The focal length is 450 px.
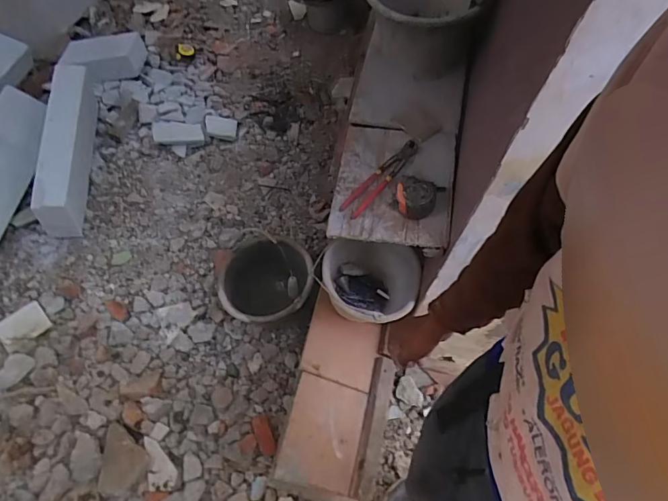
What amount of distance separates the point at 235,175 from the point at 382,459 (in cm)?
123.5

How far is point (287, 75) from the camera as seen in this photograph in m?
2.356

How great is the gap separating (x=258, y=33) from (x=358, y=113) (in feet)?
5.505

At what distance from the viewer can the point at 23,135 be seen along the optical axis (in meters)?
1.715

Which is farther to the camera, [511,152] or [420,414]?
[420,414]

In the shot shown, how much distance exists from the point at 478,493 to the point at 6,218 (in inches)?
71.26

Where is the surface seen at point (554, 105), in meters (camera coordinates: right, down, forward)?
(0.267, -0.177, 0.553)

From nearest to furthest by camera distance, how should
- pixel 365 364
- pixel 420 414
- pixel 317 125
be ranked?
pixel 365 364 → pixel 420 414 → pixel 317 125

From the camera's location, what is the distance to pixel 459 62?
1.153 metres

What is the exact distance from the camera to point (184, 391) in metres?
1.447

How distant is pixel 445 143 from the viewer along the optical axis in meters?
1.030

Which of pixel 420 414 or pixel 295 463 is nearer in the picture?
pixel 295 463

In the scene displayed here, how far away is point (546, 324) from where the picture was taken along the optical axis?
1.130 ft

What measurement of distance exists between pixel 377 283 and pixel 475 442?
2.549 ft

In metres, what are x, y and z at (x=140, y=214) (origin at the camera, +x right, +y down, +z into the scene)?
(-0.770, -0.143, 1.806)

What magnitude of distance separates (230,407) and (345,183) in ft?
2.733

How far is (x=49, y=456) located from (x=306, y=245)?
1044mm

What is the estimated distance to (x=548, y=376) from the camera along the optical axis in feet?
1.060

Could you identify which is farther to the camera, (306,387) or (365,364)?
(365,364)

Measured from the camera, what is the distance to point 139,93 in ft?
6.789

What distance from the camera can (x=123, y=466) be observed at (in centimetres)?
132.3

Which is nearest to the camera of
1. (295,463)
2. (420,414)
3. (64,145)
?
(295,463)

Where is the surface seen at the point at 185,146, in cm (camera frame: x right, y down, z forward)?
(-63.5, -44.8, 195.0)
